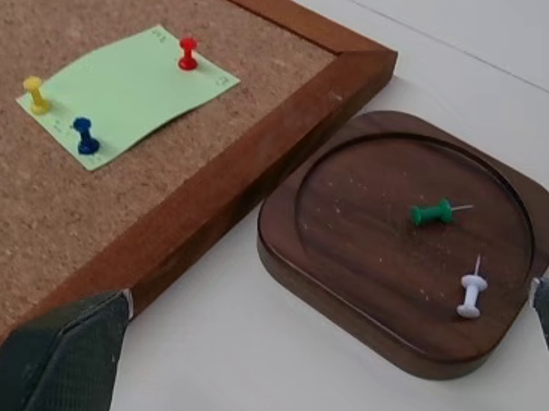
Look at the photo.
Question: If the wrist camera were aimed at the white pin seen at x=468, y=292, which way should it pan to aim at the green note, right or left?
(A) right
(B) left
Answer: B

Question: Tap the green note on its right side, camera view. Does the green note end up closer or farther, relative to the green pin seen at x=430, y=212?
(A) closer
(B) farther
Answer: B

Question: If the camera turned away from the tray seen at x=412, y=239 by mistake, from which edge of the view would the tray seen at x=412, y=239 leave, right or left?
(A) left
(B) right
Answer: B

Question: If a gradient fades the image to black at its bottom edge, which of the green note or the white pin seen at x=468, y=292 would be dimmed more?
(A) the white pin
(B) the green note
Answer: A

